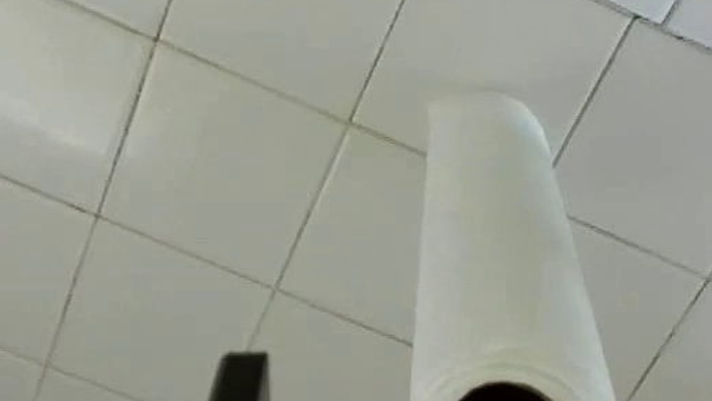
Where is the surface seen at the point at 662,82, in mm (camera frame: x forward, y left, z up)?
(533, -160, 61)

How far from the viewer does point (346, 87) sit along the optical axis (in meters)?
0.55

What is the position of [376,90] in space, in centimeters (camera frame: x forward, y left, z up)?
(54.7, -1.1, 5.8)

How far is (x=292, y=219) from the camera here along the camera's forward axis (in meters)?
0.58

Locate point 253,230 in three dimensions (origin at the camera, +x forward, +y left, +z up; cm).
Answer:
(58.2, 5.9, -1.8)

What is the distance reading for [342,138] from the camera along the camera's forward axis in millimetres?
559

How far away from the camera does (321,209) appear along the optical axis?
0.57 meters

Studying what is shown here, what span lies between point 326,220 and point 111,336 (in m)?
0.16

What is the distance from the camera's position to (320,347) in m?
0.61

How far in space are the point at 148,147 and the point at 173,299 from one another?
95 millimetres

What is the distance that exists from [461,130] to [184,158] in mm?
175

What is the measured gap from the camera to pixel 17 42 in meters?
0.55

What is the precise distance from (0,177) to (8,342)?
0.11 m

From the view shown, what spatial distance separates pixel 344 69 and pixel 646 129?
164mm

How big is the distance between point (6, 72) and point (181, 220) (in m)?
0.12

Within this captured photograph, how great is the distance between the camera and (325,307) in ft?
1.96

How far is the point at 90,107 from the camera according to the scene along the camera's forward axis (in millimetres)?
563

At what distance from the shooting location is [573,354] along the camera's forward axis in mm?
292
